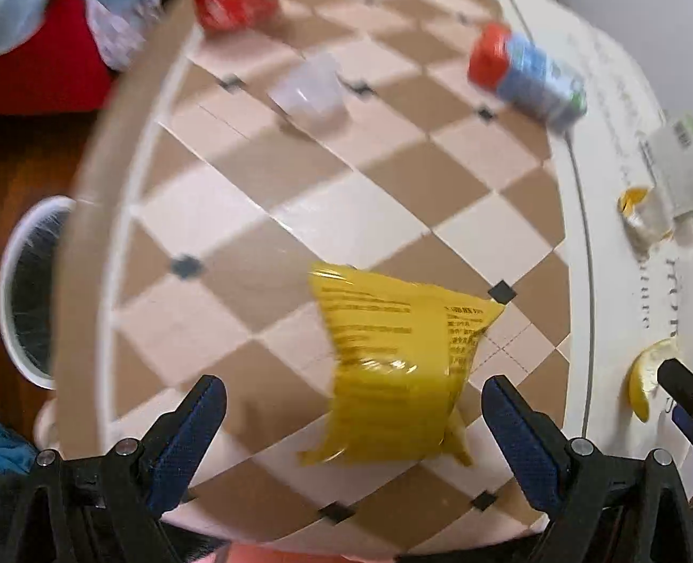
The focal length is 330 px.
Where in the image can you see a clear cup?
(310, 91)

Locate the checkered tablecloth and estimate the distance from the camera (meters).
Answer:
(253, 199), 0.158 meters

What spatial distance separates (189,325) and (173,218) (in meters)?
0.06

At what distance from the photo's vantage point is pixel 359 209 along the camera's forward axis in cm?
16.2

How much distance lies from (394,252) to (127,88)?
215 mm

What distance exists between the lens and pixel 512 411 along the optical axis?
0.08 m

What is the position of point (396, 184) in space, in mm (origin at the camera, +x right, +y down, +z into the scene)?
(26, -51, 166)

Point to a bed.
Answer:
[17,16]

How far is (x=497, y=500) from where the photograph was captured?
14.2 centimetres

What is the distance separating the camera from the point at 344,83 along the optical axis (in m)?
0.17

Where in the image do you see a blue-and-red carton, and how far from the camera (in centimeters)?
(532, 76), 15.9 centimeters

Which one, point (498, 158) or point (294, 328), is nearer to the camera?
point (294, 328)

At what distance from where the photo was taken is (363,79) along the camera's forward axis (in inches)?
6.98

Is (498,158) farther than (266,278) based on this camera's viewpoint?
Yes

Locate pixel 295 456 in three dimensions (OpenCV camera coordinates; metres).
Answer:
(-0.024, 0.083, 0.139)

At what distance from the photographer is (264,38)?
7.01 inches

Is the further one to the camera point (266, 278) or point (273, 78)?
point (273, 78)

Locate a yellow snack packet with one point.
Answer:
(394,370)

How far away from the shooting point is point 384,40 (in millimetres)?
186

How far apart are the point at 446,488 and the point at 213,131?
0.765ft

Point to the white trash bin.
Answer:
[29, 289]

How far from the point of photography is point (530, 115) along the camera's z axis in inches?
7.41

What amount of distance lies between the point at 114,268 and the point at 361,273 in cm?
13.2
